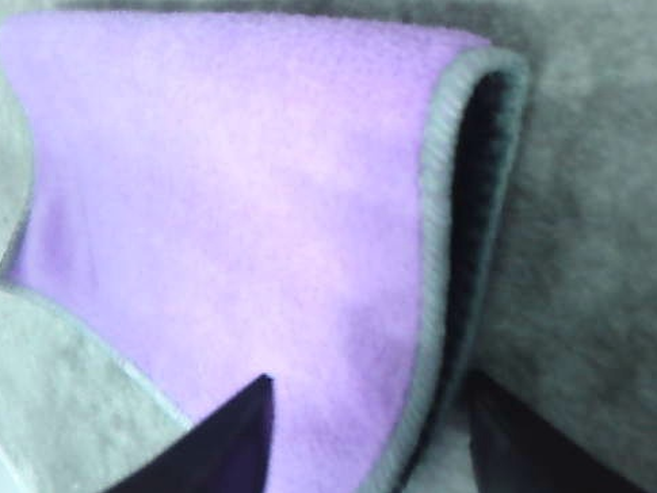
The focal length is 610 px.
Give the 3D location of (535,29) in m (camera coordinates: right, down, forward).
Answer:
(0.036, -0.038, 0.105)

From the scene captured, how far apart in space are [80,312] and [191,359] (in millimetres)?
81

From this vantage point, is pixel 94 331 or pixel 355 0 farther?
pixel 94 331

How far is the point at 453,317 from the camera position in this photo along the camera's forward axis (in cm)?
11.6

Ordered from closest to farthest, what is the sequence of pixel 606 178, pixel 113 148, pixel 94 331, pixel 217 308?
pixel 606 178 < pixel 217 308 < pixel 113 148 < pixel 94 331

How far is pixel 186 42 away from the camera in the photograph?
159mm

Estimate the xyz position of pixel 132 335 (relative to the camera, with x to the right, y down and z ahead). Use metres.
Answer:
(-0.069, 0.031, 0.221)

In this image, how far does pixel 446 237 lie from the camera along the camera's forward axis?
10.4 centimetres

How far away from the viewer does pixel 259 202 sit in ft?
0.515

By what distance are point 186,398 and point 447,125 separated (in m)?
0.130

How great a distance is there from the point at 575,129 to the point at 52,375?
11.57 inches

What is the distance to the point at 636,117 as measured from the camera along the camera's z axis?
94 mm

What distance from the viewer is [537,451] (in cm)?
8.9

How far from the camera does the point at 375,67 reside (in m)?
0.110

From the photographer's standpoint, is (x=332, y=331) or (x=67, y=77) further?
(x=67, y=77)

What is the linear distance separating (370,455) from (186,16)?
0.394 feet

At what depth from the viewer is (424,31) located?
4.25 inches

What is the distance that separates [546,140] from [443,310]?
0.035 meters

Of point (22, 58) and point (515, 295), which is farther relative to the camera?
point (22, 58)

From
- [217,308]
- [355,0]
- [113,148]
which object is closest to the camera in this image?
[355,0]

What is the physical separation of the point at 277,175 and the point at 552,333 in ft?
0.237

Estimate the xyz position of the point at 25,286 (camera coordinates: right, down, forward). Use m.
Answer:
(-0.128, 0.017, 0.271)

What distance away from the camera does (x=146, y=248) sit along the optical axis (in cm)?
20.8
